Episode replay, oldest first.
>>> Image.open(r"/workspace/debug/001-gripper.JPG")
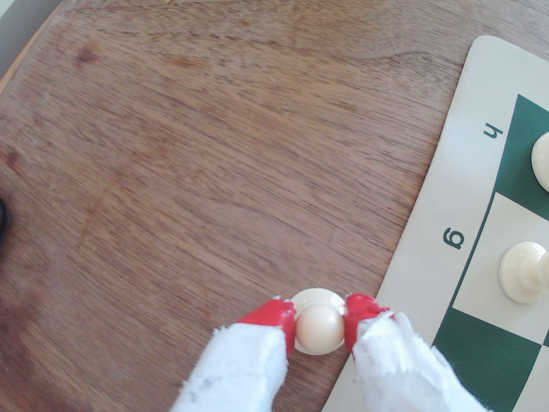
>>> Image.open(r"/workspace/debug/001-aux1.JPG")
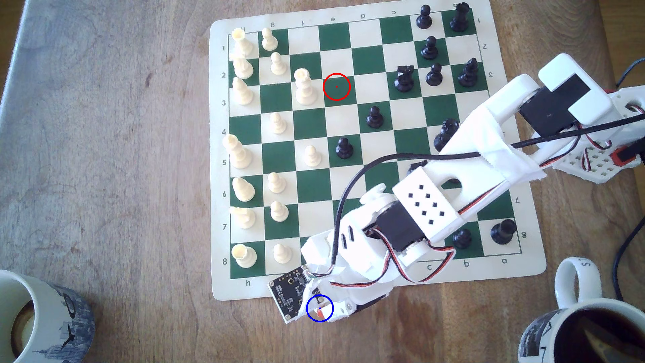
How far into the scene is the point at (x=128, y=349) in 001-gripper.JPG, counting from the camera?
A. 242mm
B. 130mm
B
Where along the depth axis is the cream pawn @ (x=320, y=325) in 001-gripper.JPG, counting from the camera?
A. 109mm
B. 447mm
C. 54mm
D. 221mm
A
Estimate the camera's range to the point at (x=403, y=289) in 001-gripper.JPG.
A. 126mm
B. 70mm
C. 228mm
A
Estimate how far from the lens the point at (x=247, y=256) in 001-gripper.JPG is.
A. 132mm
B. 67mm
A
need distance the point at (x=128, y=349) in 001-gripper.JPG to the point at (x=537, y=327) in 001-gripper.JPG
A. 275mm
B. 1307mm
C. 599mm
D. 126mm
D
